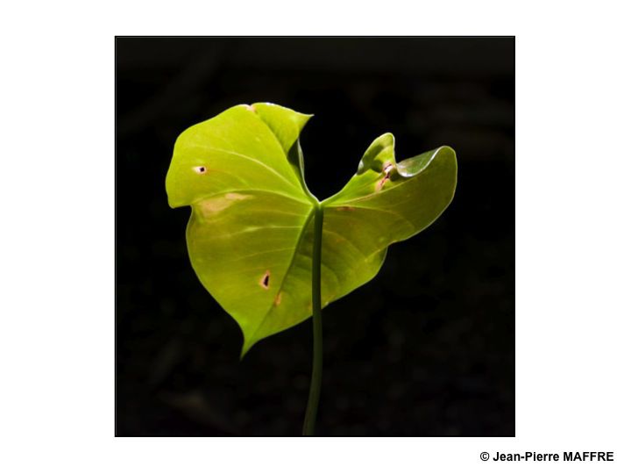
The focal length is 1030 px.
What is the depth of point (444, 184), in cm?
64.7
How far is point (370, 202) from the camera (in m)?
0.678
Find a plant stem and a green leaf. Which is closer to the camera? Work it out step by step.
Plant stem: pixel (316, 327), depth ≈ 64.0 cm
Green leaf: pixel (282, 209), depth ≈ 71.0 cm
Compare the depths: 64.0 < 71.0
Closer to the camera: plant stem
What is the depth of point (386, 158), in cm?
65.5
